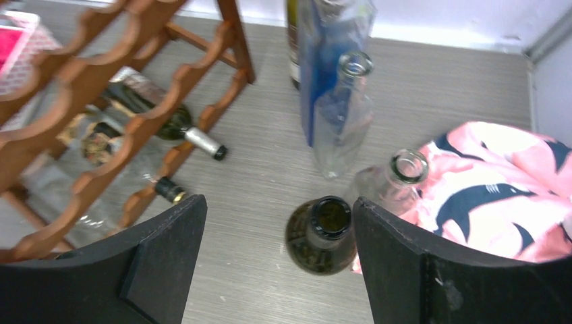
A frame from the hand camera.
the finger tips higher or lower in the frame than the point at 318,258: higher
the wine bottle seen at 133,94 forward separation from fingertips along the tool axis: 31.5 cm
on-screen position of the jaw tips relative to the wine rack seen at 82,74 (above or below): below
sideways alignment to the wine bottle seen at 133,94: left by 24.1 cm
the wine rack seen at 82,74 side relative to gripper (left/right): left
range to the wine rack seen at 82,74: 27.7 cm
